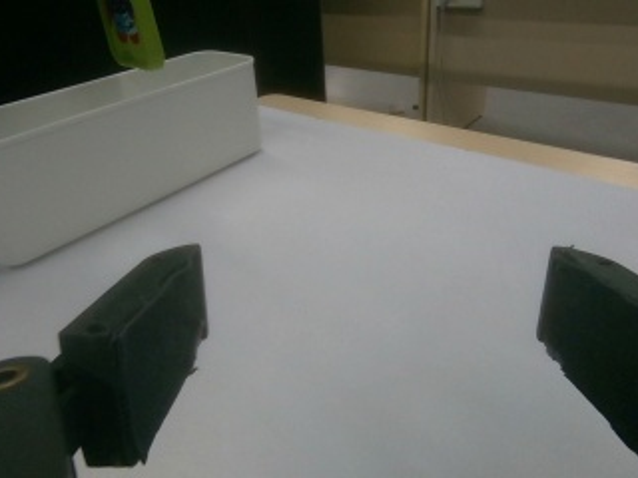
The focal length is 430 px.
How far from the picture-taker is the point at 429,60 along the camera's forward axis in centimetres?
172.6

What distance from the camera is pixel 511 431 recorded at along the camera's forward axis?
0.630ft

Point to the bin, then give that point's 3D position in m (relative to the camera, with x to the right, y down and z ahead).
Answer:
(80, 158), at (-0.181, -0.062, 0.334)

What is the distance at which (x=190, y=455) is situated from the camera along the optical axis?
200 millimetres

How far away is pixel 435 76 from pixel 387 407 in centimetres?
177.4

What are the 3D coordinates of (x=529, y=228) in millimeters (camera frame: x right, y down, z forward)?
(155, -8, 314)

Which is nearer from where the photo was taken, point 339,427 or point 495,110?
point 339,427

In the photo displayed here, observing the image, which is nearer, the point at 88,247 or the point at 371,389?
the point at 371,389

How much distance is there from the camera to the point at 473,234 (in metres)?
0.315

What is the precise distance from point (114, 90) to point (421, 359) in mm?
385

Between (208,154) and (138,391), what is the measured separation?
0.371 metres

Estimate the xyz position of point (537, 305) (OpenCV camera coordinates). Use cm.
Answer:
(12.9, 3.9, 25.1)

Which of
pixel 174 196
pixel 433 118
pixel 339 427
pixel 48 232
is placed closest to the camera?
pixel 339 427

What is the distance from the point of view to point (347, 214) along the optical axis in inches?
13.97

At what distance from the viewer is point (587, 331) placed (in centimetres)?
8.2

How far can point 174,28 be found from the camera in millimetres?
1064

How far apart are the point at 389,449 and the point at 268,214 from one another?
8.75 inches

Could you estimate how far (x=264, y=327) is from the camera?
26.1 centimetres
